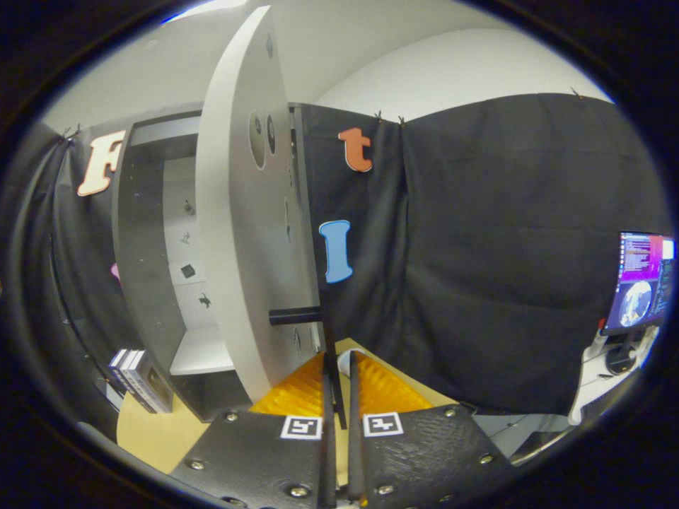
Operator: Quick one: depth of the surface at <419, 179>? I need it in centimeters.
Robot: 112.5 centimeters
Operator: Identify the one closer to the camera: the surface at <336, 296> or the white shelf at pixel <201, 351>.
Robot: The white shelf at pixel <201, 351>
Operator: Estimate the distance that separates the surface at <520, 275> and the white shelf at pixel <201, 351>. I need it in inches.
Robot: 44.0 inches
